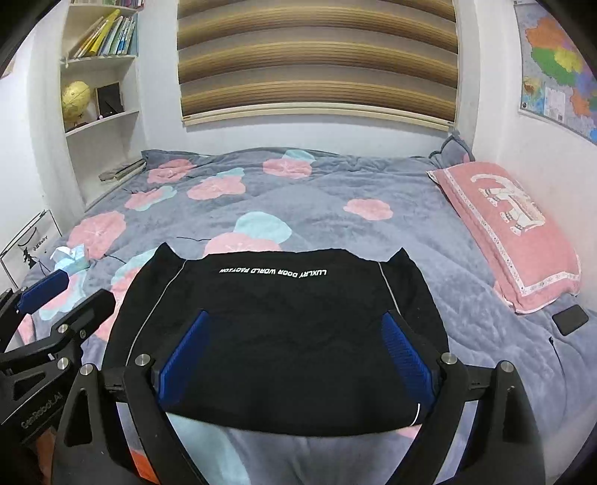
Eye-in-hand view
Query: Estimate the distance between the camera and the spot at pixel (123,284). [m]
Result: roughly 0.421m
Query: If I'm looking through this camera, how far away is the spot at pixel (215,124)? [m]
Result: roughly 0.982m
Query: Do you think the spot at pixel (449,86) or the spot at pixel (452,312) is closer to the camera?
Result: the spot at pixel (452,312)
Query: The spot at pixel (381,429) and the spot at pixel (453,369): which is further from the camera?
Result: the spot at pixel (381,429)
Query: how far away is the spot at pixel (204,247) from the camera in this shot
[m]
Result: roughly 0.551m
